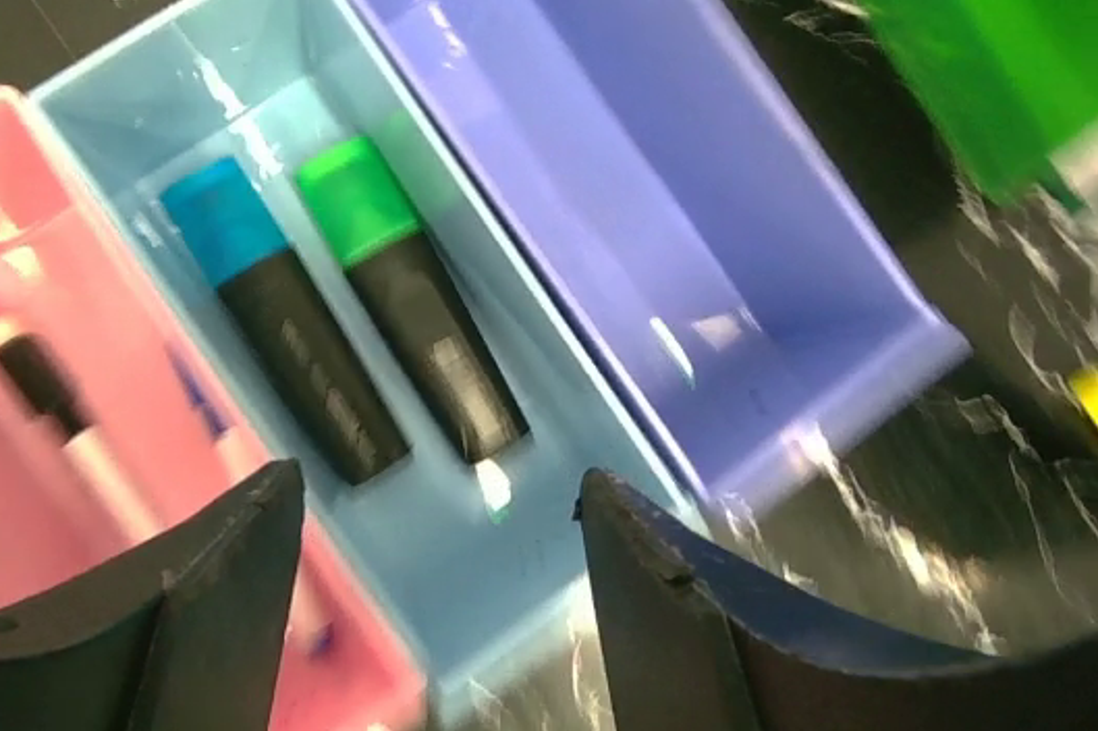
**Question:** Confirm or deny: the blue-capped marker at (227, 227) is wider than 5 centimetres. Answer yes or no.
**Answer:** No

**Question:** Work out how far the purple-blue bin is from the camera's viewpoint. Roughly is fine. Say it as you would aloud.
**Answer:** Twenty-six centimetres

